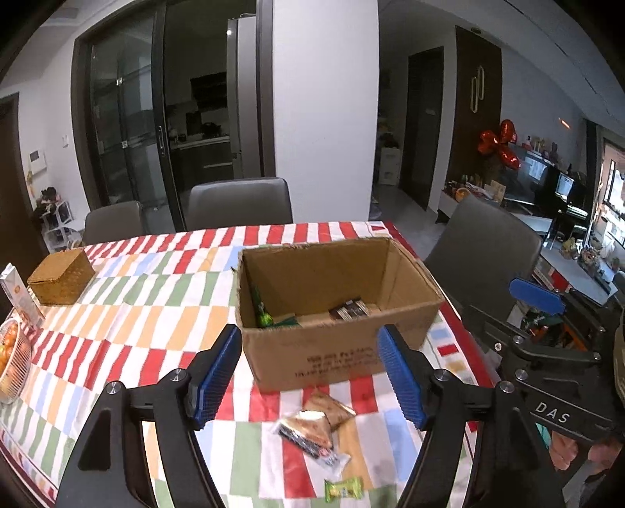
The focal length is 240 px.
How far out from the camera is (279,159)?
129.8 cm

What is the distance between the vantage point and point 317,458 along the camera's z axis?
0.718ft

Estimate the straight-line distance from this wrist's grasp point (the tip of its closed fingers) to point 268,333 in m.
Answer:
0.099

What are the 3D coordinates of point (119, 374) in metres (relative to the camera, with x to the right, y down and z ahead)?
(-0.335, 0.191, 0.292)

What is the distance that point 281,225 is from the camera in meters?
0.710

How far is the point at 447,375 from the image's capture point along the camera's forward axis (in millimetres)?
73

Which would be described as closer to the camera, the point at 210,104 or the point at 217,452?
the point at 217,452

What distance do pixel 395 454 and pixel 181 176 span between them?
3830 millimetres

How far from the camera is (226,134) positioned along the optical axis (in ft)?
9.613

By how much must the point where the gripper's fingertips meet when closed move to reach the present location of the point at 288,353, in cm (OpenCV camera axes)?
(-2.2, 5.8, 11.2)

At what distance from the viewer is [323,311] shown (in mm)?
421

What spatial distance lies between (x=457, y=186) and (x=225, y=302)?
2.438m

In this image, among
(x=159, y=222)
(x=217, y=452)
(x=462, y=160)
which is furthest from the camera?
(x=462, y=160)

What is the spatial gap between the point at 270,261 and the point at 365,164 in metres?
1.245

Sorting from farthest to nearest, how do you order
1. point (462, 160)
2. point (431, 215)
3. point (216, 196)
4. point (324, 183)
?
point (431, 215)
point (462, 160)
point (324, 183)
point (216, 196)

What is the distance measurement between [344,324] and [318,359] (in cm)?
6.4

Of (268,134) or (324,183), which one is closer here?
(268,134)

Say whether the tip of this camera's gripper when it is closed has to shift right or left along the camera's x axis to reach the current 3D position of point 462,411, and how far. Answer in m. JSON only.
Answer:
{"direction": "right", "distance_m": 0.051}

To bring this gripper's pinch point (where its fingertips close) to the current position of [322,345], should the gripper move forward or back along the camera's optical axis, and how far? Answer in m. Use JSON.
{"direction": "forward", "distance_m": 0.112}

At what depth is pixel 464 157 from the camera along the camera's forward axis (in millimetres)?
1957

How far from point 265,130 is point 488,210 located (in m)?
1.164

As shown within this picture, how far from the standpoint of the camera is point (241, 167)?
5.002 ft

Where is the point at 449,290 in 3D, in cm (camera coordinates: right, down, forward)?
(52.4, 9.4, 79.4)

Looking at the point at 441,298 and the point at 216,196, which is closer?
the point at 441,298

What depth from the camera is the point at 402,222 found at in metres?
2.393

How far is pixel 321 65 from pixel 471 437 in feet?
5.052

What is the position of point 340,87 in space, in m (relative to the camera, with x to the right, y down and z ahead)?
(0.168, -0.987, 1.055)
